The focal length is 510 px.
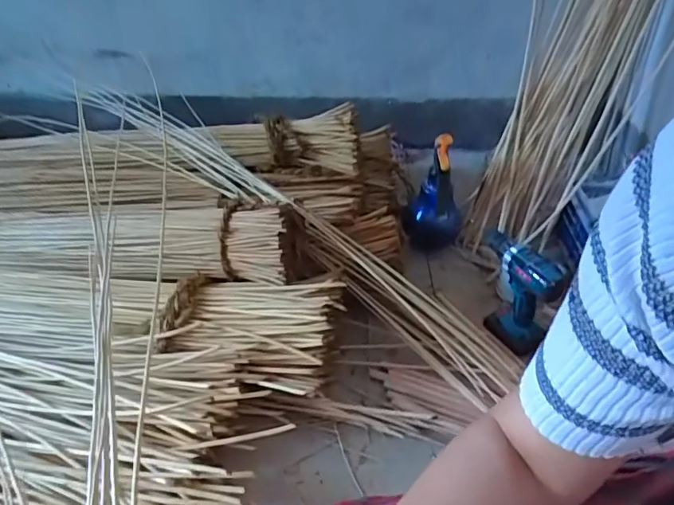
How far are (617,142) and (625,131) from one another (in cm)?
2.9

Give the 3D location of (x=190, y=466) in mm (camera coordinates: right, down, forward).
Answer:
(-208, 302, 719)

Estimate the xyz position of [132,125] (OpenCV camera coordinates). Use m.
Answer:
(-0.460, -0.286, 1.146)

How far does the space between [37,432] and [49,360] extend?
0.127 metres

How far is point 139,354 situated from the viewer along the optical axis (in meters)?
0.853

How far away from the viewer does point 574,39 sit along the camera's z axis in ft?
3.713

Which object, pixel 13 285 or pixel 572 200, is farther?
pixel 572 200

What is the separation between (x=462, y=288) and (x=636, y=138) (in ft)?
1.983

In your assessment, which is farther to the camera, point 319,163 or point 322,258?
point 319,163

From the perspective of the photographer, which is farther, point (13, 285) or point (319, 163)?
point (319, 163)

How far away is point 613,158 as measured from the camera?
126.9cm

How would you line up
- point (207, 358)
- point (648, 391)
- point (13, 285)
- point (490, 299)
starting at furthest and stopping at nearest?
point (490, 299) → point (13, 285) → point (207, 358) → point (648, 391)

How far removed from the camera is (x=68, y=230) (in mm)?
1010

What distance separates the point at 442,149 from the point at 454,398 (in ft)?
1.694

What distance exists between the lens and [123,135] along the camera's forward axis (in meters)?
1.141

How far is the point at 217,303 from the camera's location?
2.946 ft

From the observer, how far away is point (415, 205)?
4.218 ft

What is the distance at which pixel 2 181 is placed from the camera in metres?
1.140

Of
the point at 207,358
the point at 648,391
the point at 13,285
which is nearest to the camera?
the point at 648,391

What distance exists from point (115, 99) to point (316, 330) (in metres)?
0.722

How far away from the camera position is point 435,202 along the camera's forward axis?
1144 mm

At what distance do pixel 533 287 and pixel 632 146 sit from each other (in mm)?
611

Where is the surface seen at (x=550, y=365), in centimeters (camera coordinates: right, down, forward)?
(14.2, 7.5, 33.8)
